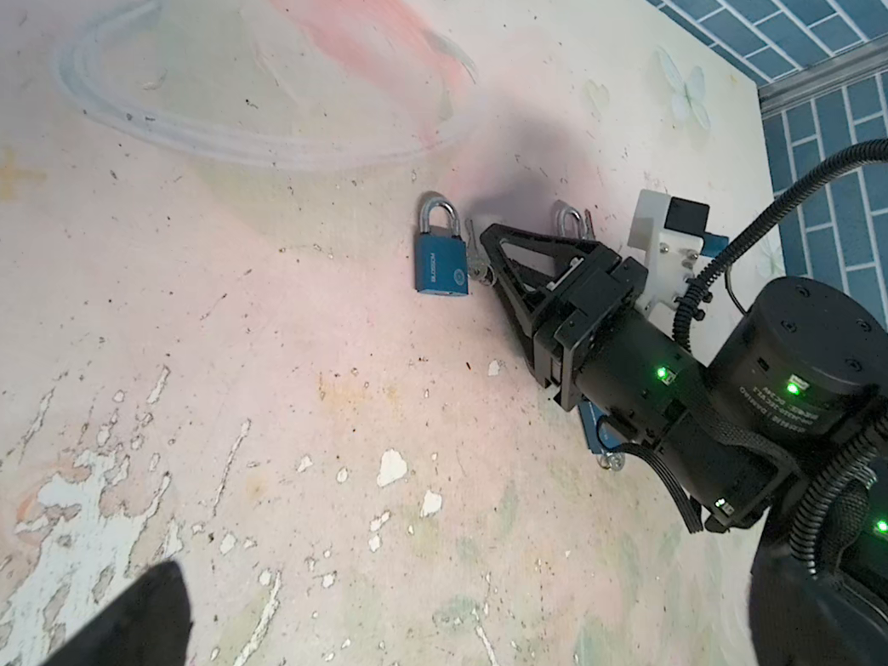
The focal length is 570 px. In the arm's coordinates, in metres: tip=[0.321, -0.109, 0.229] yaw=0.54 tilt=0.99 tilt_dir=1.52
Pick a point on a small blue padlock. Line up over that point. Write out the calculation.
Small blue padlock: at (438, 262)
Spot straight below the gripper: (132, 498)
Offset right in the picture ≈ 0.154 m
Offset up in the picture ≈ 0.125 m
Picture right, in the arm's axes = (cos(yaw), sin(yaw)) = (cos(0.54), sin(0.54)) = (0.858, 0.514)
Picture up, in the arm's axes = (-sin(yaw), cos(yaw)) = (-0.514, 0.858)
Move = offset right × picture right + offset up × picture up = 0.154 × (0.858, 0.514) + 0.125 × (-0.514, 0.858) = (0.068, 0.186) m
Target = tip + move = (0.321, -0.109) + (0.068, 0.186) = (0.389, 0.077) m
Distance to move = √(0.068² + 0.186²) = 0.198 m
Lined up already (within 0.02 m)? 0.198 ≥ 0.02, so no
